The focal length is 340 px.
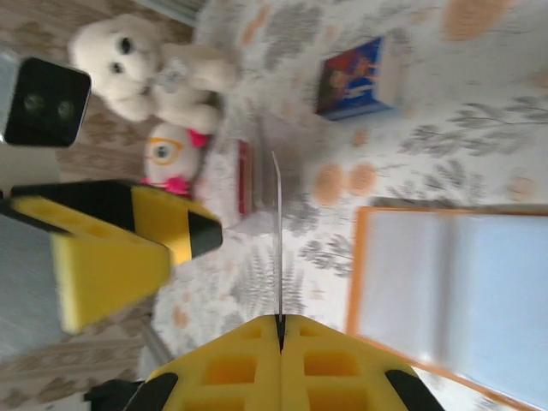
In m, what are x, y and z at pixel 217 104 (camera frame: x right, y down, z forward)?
(-0.103, -0.176, 0.580)

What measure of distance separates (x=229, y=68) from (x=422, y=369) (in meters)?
0.464

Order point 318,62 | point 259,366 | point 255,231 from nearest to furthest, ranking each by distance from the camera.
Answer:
point 259,366, point 318,62, point 255,231

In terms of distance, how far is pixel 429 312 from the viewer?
0.691 feet

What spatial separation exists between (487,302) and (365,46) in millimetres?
202

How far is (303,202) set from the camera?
1.143 feet

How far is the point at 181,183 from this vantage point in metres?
0.579

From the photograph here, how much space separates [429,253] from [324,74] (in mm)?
182

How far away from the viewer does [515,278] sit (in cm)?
17.5

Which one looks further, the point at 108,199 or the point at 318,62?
the point at 318,62

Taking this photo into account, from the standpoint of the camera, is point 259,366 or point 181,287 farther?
point 181,287

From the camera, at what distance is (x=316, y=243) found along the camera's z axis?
0.324 meters

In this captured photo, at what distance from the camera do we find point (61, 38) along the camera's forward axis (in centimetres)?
66.5

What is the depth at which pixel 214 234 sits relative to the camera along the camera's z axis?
19.2 cm

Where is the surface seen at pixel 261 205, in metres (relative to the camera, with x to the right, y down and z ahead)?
(-0.014, 0.001, 0.324)

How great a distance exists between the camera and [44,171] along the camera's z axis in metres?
0.169

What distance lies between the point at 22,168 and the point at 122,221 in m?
0.057

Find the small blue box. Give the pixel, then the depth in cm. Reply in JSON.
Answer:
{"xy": [351, 78], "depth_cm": 27.0}
